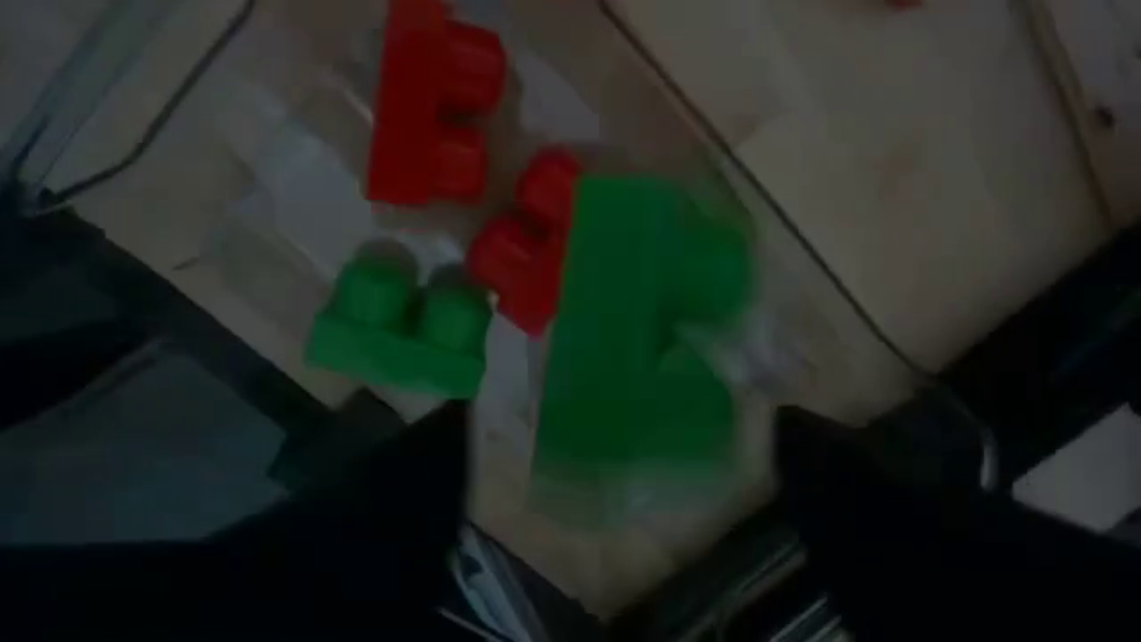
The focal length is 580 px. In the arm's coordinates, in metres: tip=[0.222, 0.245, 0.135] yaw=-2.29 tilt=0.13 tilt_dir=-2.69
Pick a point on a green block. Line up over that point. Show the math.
Green block: pixel (398, 336)
Going straight down, the gripper lands at: (566, 260)
Gap right in the image: about -0.060 m
Gap up in the image: about -0.024 m
Image right, in the arm's axes = (cos(yaw), sin(yaw)) = (cos(-2.29), sin(-2.29)) = (-0.659, -0.752)
Image up, in the arm's axes = (-sin(yaw), cos(yaw)) = (0.752, -0.659)
Move = gap right * image right + gap up * image up = -0.060 * (-0.659, -0.752) + (-0.024) * (0.752, -0.659) = (0.021, 0.061) m
New position = tip + move = (0.222, 0.245) + (0.021, 0.061) = (0.243, 0.306) m
Distance to move = sqrt(0.021^2 + 0.061^2) = 0.065 m
Lined up before the move (within 0.02 m)? 0.065 >= 0.02, so no
